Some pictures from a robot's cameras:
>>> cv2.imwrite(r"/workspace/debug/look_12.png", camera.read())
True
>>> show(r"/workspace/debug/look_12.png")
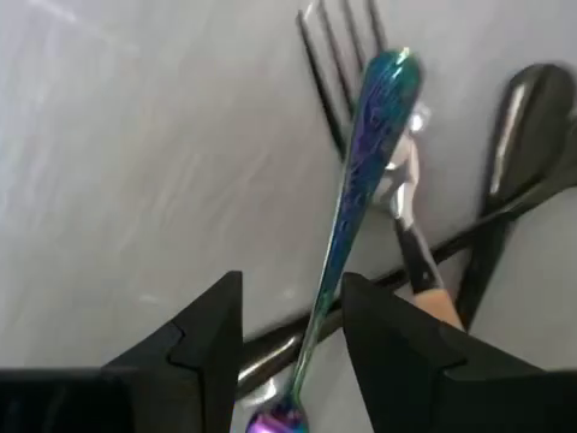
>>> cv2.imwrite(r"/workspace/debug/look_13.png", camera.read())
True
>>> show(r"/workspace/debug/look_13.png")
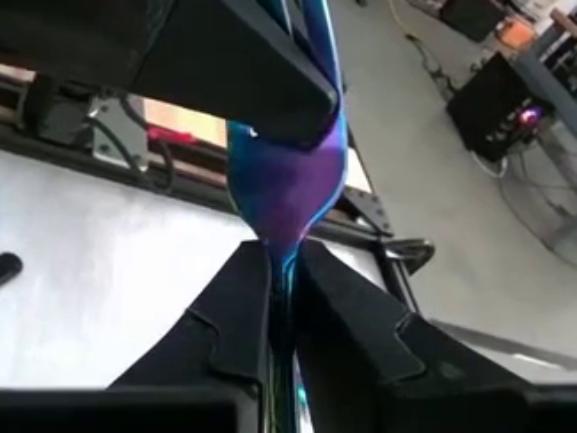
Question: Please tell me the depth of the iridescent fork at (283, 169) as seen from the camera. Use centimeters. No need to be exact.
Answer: 11 cm

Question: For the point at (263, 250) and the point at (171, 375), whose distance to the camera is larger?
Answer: the point at (263, 250)

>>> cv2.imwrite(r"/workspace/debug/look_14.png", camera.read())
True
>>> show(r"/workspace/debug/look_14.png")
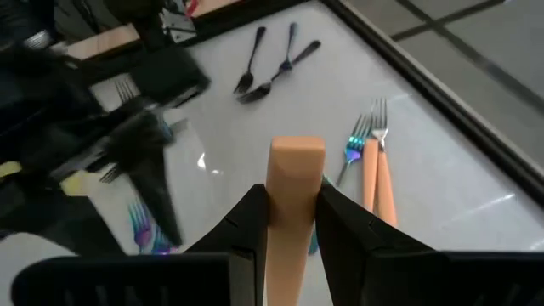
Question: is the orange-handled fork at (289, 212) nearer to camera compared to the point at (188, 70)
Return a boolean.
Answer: true

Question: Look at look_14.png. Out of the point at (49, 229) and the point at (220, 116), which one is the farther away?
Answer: the point at (220, 116)

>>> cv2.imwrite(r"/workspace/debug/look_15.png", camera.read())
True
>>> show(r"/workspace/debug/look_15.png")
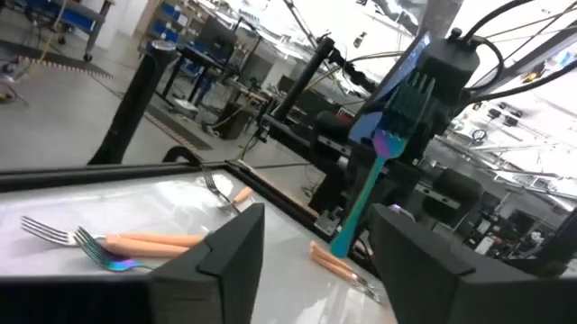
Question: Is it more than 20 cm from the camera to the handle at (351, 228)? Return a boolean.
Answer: true

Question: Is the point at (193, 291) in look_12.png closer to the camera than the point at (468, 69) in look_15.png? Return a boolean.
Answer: true

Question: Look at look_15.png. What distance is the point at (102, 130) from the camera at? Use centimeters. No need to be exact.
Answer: 260 cm

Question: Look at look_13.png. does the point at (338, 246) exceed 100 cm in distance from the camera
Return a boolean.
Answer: false

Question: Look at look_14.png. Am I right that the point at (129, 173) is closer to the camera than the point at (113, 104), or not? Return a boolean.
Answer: true

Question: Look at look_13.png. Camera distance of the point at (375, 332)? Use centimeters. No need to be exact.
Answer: 7 cm

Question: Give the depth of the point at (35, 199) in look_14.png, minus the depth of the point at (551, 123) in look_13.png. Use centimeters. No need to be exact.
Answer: -336 cm

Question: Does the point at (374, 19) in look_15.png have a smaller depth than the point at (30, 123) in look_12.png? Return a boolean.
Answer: false

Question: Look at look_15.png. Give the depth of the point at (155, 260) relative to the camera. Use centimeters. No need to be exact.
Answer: 35 cm

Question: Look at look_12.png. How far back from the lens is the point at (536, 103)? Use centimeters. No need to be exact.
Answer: 12 cm

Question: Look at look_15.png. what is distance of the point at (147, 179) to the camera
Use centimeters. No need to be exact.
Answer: 51 cm

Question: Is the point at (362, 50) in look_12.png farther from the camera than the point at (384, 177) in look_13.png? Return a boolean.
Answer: false

